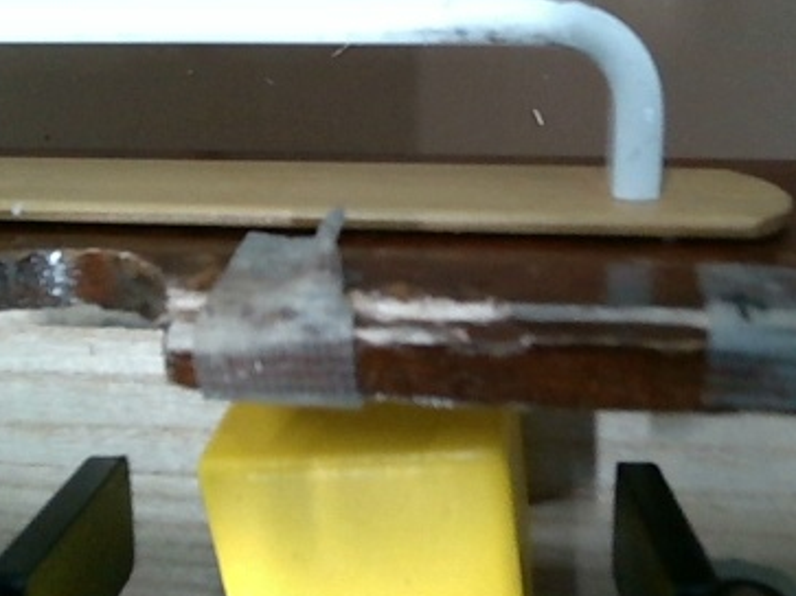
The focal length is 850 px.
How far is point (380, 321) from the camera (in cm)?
10.1
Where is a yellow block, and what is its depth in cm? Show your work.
Position in the image: (371, 535)
Edge pixels: (218, 551), (527, 551)
Size in the image = 527 - 218 = 309 px
Real size ≈ 5.0 cm
Distance from the camera = focal length × real size / size in the image = 850 × 5.0 / 309 = 13.8 cm
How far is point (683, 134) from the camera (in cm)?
27.9
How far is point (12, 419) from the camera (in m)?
0.191
